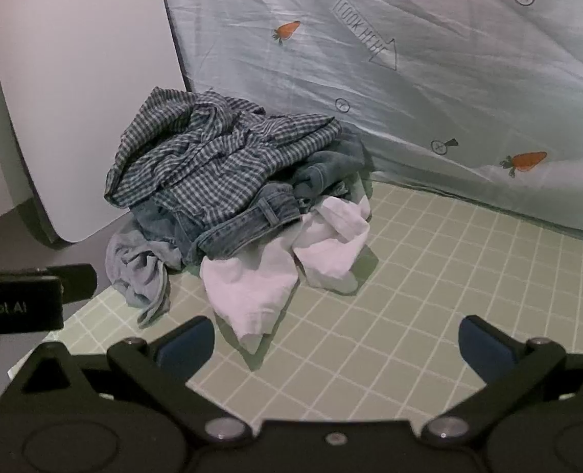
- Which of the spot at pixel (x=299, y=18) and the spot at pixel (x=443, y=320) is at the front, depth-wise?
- the spot at pixel (x=443, y=320)
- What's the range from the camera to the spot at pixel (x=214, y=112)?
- 58.7 centimetres
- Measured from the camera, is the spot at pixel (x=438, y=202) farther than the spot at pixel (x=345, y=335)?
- yes
